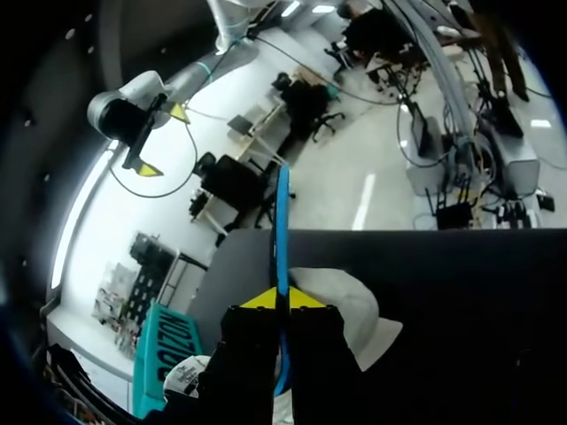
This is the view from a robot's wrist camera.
larger camera distance the spot at pixel x=194, y=230 or the spot at pixel x=163, y=287 = The spot at pixel x=194, y=230.
distance between the spot at pixel x=163, y=287 and the spot at pixel x=407, y=184 = 2.80 meters.
the spot at pixel x=361, y=104 rearward offset from the spot at pixel x=382, y=340 = 2.16 meters.
straight-line distance the spot at pixel x=372, y=204 to the spot at pixel x=181, y=157 = 2.81 meters.
the spot at pixel x=181, y=157 depth estimate = 2.58 meters.
the spot at pixel x=372, y=204 z distance from camera = 1.24 meters.
the spot at pixel x=194, y=230 to the spot at pixel x=361, y=104 straight line = 3.24 meters.
the spot at pixel x=407, y=184 camera depth = 1.07 meters.
